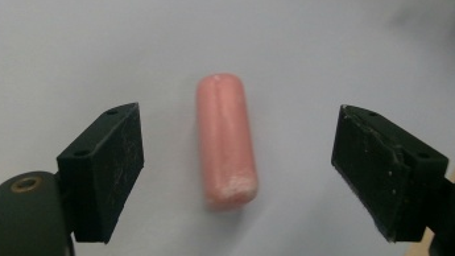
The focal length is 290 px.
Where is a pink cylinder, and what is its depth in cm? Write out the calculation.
Location: (226, 140)
Endpoints: (216, 74), (233, 207)
Span in pixels = √((233 - 216)² + (207 - 74)²) = 134 px
True span ≈ 7.7 cm
Depth = focal length × true span / span in pixels = 290 × 7.7 / 134 = 16.7 cm
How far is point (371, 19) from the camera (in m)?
0.261
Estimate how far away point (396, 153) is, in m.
0.076
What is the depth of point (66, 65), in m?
0.228
